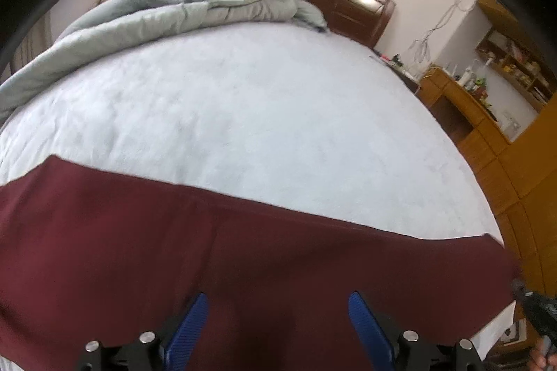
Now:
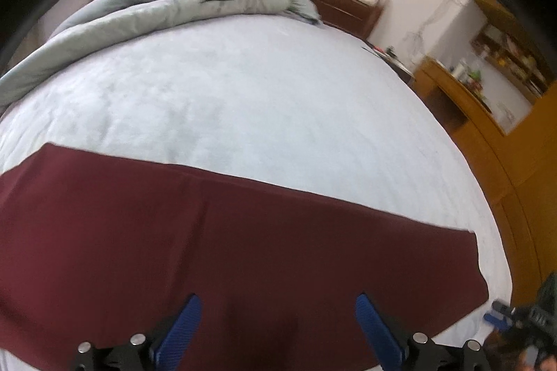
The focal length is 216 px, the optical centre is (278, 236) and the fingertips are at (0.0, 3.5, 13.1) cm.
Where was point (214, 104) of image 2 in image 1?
[223, 118]
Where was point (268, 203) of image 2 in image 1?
[280, 227]
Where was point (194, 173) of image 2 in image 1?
[204, 196]
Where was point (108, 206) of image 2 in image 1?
[117, 225]
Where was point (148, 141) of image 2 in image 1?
[156, 157]
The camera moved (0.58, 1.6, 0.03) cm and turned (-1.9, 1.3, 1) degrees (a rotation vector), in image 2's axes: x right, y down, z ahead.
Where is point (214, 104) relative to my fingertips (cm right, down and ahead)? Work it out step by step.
Match in image 1: (223, 118)
Lens distortion: too large to triangulate
Depth ≈ 25.3 cm
Right of the camera ≈ -9.2 cm
Down from the camera ≈ -18.7 cm
From the fingertips = (right, down, depth) - fingertips = (-9.2, -18.7, 25.3) - (0.0, 3.5, 13.1) = (-9.2, -22.2, 12.2) cm
Would the fingertips close on that exact spot? no
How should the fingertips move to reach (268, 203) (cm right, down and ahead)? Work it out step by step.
Match in image 1: (280, 227)
Lens distortion: small
Without the rotation = (280, 227) rotated by (1.9, -1.3, -1) degrees = (275, 220)
Disparity in y = 220 - 203 = 17 px
Pixels from centre = 220 - 236 = -16 px
Depth = (focal length × move down - pixels from centre × move ahead) / disparity = (216 × 1.6 - (-16) × 0.03) / 17 = (345.6 - (-0.48)) / 17 = 346.08 / 17 = 20.4 cm
Right of the camera = (x - centre x) × depth / focal length = (268 - 278) × 20.4 / 216 = -0.9 cm
Down from the camera = (y - centre y) × depth / focal length = (203 - 236) × 20.4 / 216 = -3.1 cm
From the fingertips = (right, down, depth) - fingertips = (-0.9, -3.1, 20.4) - (0.0, 3.5, 13.1) = (-0.9, -6.6, 7.3) cm
Would the fingertips close on that exact spot? no
